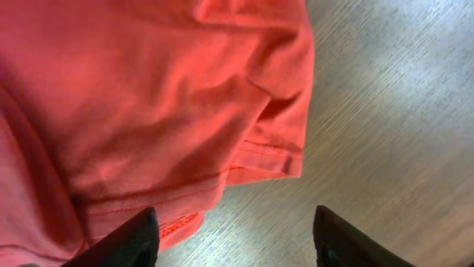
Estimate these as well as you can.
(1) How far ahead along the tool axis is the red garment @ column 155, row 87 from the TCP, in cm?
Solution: Roughly 7 centimetres
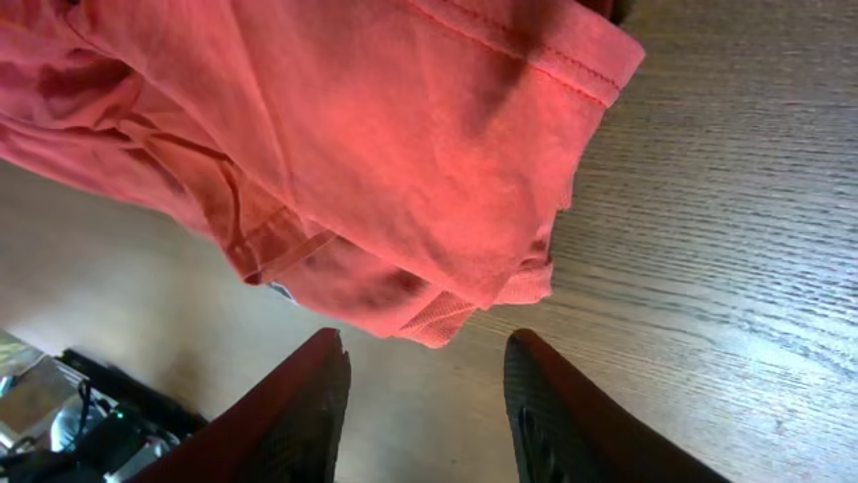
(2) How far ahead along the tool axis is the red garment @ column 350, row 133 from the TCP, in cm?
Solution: Roughly 7 centimetres
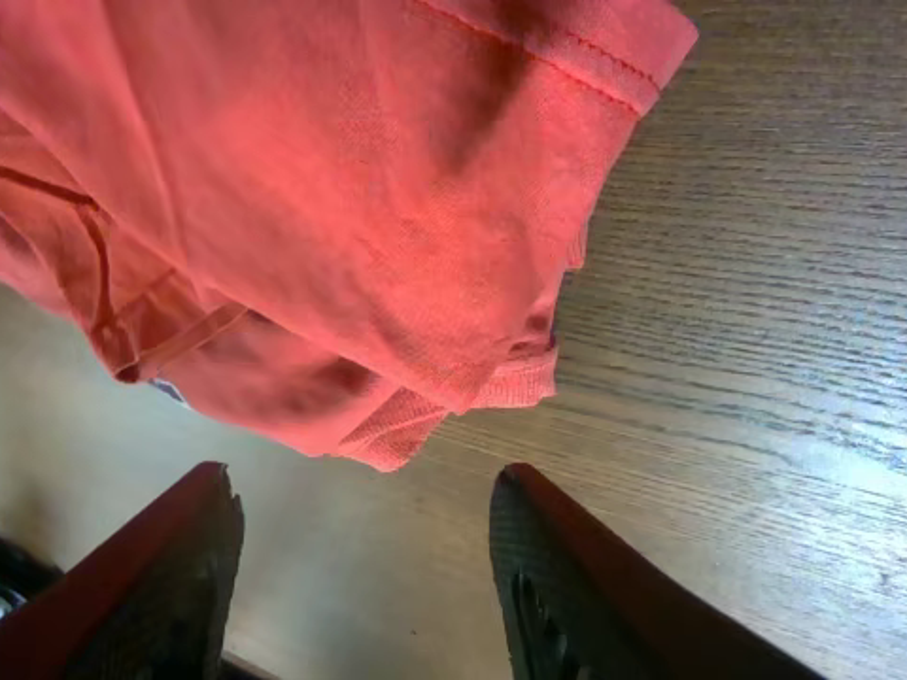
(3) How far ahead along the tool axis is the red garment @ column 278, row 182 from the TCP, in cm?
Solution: Roughly 7 centimetres
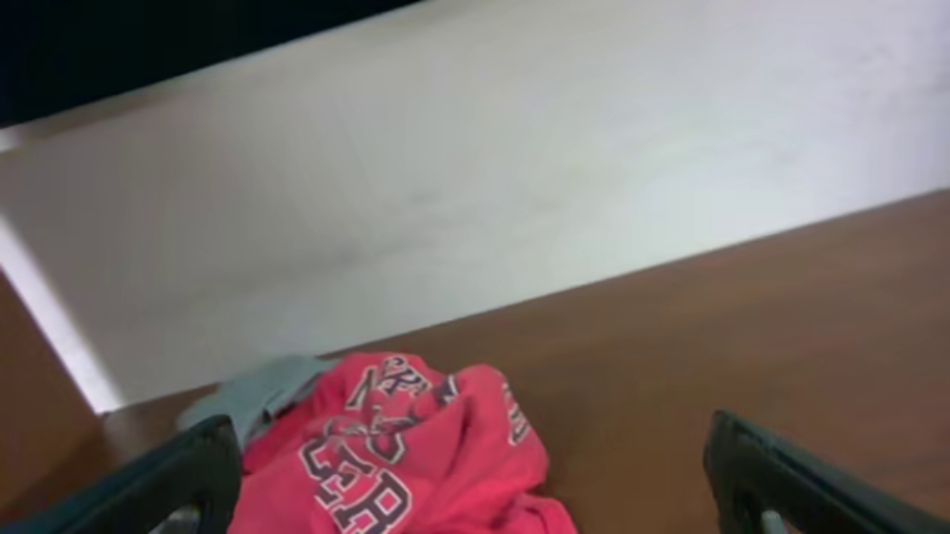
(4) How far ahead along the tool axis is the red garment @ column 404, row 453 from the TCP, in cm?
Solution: Roughly 15 centimetres
